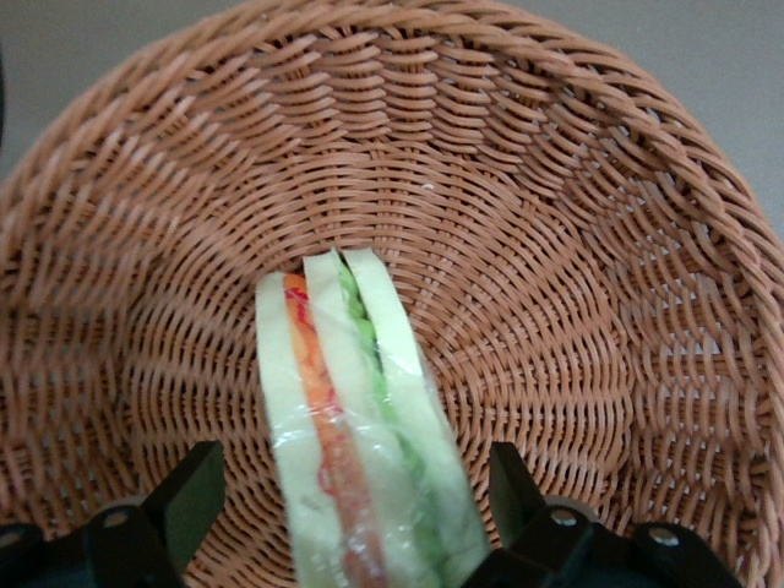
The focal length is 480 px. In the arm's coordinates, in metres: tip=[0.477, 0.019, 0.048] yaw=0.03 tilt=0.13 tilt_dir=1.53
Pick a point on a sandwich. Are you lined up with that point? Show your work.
Sandwich: at (357, 428)
Spot straight below the gripper: (360, 452)
Offset right in the picture ~ 0.001 m
Offset up in the picture ~ 0.017 m
Picture right, in the arm's axes = (cos(yaw), sin(yaw)) = (cos(0.03), sin(0.03)) = (1.000, 0.030)
Picture up, in the arm's axes = (-sin(yaw), cos(yaw)) = (-0.030, 1.000)
Move = offset right * picture right + offset up * picture up = 0.001 * (1.000, 0.030) + 0.017 * (-0.030, 1.000) = (0.000, 0.017) m
New position = tip + move = (0.477, 0.019) + (0.000, 0.017) = (0.477, 0.036) m
Distance to move = sqrt(0.000**2 + 0.017**2) = 0.017 m
Lined up (within 0.02 m)? 0.017 < 0.02, so yes
